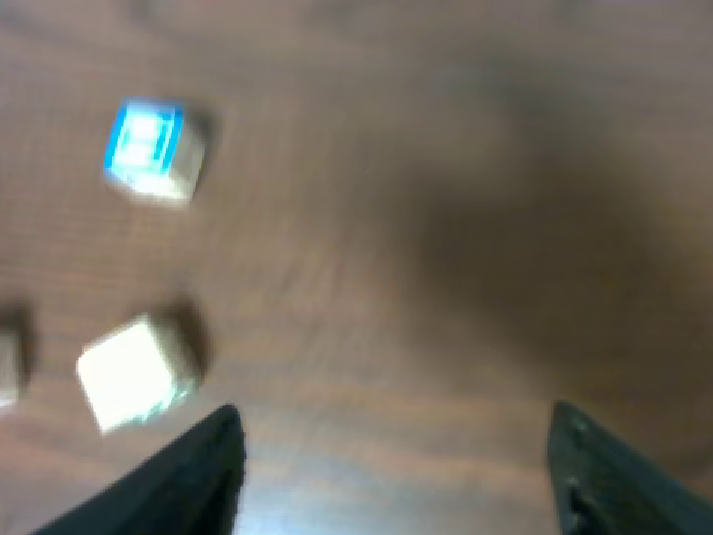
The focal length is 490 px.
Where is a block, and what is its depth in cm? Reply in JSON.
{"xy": [156, 144], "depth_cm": 21.7}
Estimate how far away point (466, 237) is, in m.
0.240
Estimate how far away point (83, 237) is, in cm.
24.0
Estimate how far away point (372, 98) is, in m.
0.258
